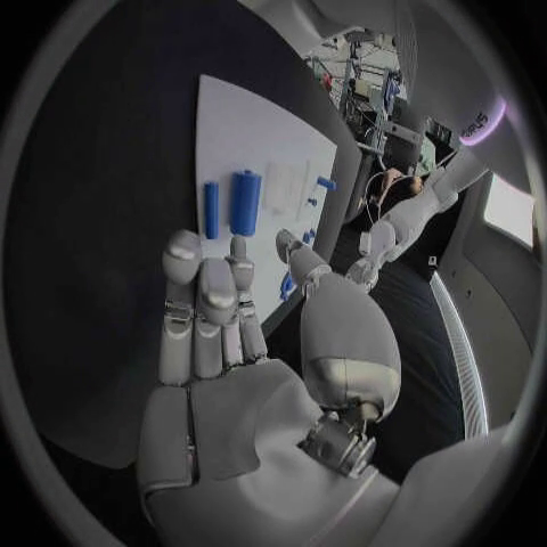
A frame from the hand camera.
Query: Report the depth value at point <147, 354>.
Options: 0.159 m | 0.078 m
Result: 0.159 m
Query: Check which of point <269, 231> and point <161, 315> is farther from the camera.
Options: point <269, 231> | point <161, 315>
Result: point <269, 231>
Query: Estimate the camera's range to point <328, 108>.
Options: 0.118 m | 0.242 m | 0.057 m
Result: 0.242 m
Query: Which is closer to the camera if you compare point <187, 132> and point <313, 107>?
Options: point <313, 107> | point <187, 132>
Result: point <187, 132>
Query: Say the depth of point <386, 154>.
Options: 0.931 m | 0.573 m
Result: 0.931 m
